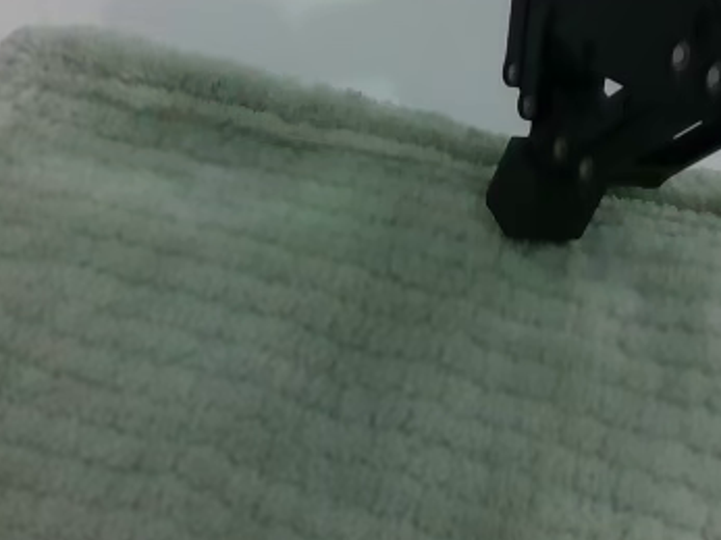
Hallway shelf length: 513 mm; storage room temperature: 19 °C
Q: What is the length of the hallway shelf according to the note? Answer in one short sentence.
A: The hallway shelf is 513 mm long.
Q: Compared with the point at (192, 406), is the point at (495, 40) farther from the camera? Return a boolean.
A: true
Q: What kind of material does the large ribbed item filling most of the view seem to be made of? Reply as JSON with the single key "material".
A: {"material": "fabric"}
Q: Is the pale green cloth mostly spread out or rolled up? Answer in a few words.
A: Mostly spread out
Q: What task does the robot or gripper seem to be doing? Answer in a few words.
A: Handling a towel
Q: Compute the depth of the point at (231, 175) in camera coordinates. Report lengths in m.
A: The range from the camera to the point at (231, 175) is 0.303 m.
Q: how far away is the towel @ (188, 426) from the camera in this shot
Report lengths in m.
A: The z-distance from the camera to the towel @ (188, 426) is 0.257 m.
